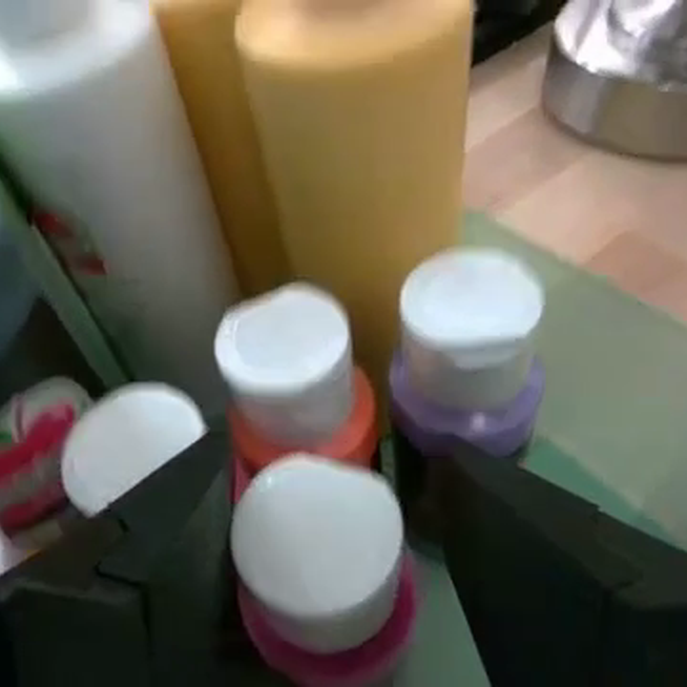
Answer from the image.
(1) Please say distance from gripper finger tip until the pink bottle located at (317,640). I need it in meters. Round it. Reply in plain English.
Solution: About 0.03 metres.
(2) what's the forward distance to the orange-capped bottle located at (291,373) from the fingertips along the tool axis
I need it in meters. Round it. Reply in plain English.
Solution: About 0.01 metres.
